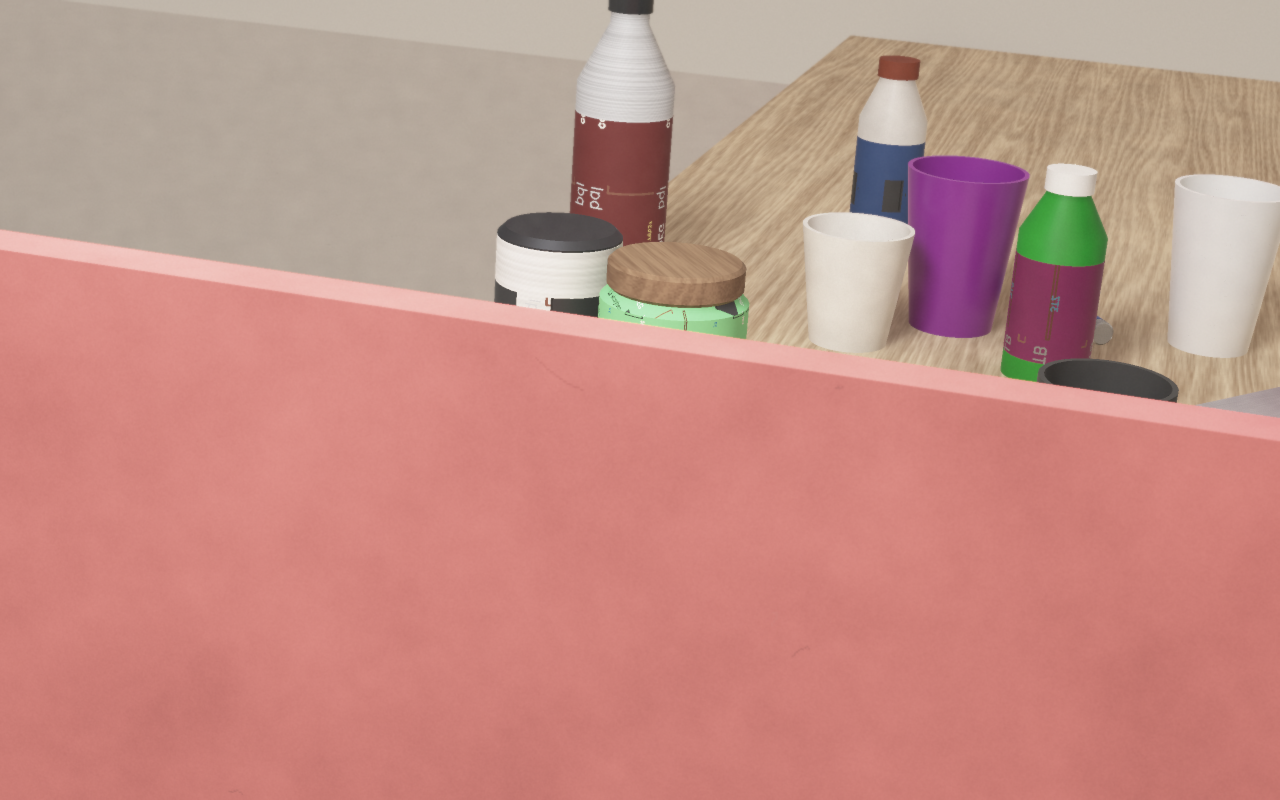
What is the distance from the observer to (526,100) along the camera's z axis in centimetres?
522.6

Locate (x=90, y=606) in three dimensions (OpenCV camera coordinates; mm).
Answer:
(-185, 69, 672)

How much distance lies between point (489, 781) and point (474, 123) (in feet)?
14.302

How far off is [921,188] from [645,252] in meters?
0.347

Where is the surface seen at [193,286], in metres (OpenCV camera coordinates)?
(-0.139, -0.035, 0.623)

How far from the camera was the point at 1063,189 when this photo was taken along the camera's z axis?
1.202 meters

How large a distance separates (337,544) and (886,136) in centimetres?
89.9

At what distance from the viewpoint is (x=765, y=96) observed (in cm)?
548.9

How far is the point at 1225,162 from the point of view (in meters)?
1.896

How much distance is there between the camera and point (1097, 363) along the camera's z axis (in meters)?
1.020

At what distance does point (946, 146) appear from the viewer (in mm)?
1883

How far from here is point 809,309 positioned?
1.280 meters

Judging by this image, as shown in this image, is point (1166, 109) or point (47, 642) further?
point (1166, 109)

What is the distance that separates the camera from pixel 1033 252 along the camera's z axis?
3.972 ft

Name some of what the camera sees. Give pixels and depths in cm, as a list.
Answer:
- bottle [1056,276]: 120.7 cm

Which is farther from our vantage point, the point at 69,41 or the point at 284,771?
the point at 69,41

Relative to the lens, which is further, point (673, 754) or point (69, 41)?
point (69, 41)

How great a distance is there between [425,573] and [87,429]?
0.400 feet
